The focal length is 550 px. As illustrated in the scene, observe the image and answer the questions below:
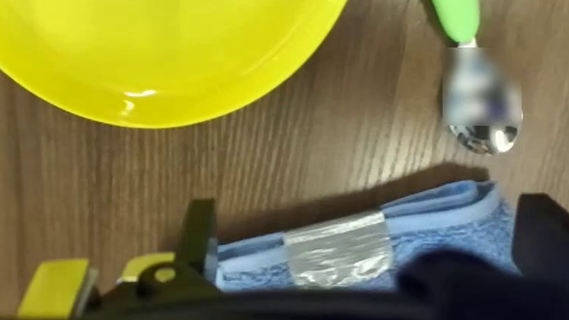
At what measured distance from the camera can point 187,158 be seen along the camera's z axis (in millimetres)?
278

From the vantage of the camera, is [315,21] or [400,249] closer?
[315,21]

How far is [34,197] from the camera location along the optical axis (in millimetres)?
289

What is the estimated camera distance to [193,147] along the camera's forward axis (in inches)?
10.85

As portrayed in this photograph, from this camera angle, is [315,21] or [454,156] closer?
[315,21]

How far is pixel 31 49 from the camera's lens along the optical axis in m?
0.254

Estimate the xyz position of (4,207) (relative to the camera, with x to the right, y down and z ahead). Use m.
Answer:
(-0.149, 0.025, 0.291)

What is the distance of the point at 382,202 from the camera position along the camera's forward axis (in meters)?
0.281

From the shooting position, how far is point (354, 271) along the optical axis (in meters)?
0.273

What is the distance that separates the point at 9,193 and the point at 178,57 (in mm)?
119

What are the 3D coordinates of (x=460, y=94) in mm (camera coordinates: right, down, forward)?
(81, -30, 257)

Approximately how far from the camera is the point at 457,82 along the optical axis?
0.843 feet

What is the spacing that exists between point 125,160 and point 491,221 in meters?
0.183

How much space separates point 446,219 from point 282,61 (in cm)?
11.0

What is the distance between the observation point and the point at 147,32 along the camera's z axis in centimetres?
25.6

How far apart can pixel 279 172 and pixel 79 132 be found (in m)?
0.103

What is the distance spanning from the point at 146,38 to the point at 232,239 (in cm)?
11.1

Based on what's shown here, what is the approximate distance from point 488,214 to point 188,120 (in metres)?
0.149

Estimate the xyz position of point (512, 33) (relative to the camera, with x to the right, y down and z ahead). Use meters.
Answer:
(0.104, -0.057, 0.252)

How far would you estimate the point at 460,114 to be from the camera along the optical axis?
0.258m
